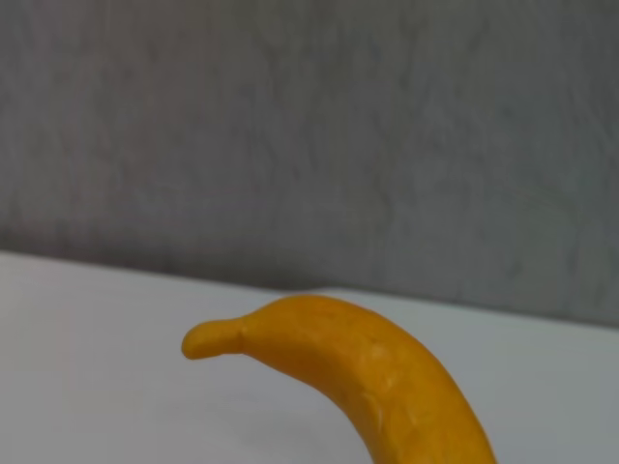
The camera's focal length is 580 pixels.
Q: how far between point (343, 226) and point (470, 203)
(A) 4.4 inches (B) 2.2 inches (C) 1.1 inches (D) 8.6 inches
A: (A)
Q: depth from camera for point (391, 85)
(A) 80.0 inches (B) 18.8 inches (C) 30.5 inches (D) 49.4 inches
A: (B)
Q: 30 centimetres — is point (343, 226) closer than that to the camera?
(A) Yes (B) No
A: (B)
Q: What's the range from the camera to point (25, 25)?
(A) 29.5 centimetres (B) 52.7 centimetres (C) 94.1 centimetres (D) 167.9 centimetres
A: (B)
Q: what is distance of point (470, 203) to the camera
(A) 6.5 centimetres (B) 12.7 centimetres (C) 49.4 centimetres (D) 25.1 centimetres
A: (C)
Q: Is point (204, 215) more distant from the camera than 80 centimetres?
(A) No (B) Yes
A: (A)
